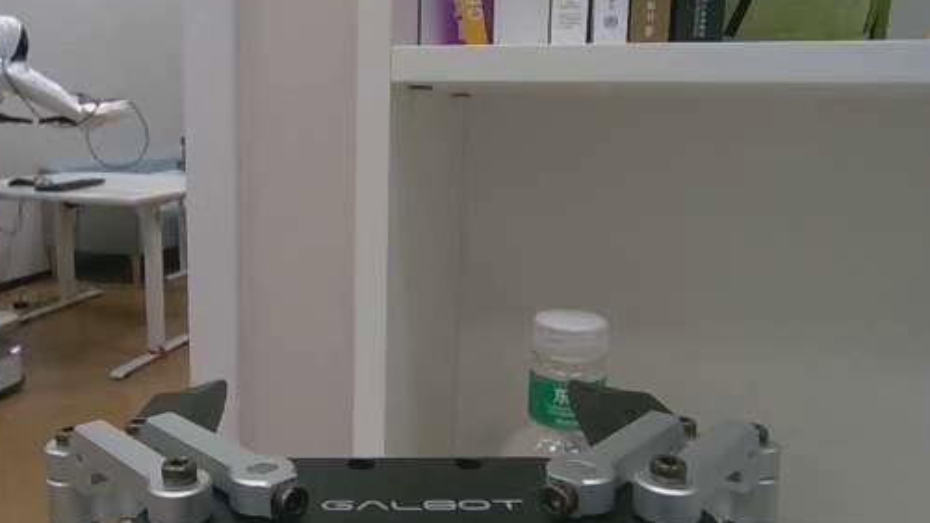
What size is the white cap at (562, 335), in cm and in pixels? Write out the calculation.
Actual span: about 3.8 cm
Edges: (533, 335), (607, 335)
Span in pixels = 607 - 533 = 74 px
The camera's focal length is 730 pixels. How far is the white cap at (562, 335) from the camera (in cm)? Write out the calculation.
Distance = focal length * actual span / span in pixels = 730 * 3.8 / 74 = 37.5 cm
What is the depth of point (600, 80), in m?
0.339
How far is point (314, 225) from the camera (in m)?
0.660
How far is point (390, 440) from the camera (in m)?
0.409
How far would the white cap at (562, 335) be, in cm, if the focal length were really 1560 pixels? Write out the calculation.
Distance = focal length * actual span / span in pixels = 1560 * 3.8 / 74 = 80.1 cm
